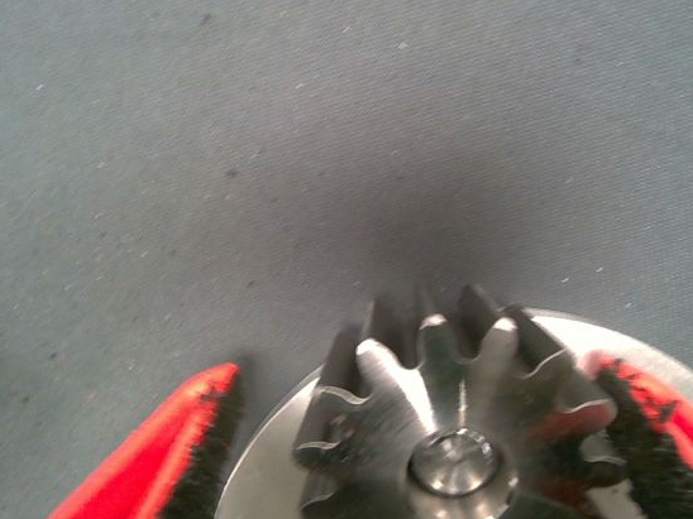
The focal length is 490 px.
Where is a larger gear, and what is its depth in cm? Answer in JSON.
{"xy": [454, 443], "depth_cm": 7.5}
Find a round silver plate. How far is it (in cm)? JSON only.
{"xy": [271, 486], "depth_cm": 10.9}
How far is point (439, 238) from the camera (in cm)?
10.7
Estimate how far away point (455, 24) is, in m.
0.101
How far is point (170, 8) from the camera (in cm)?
9.9
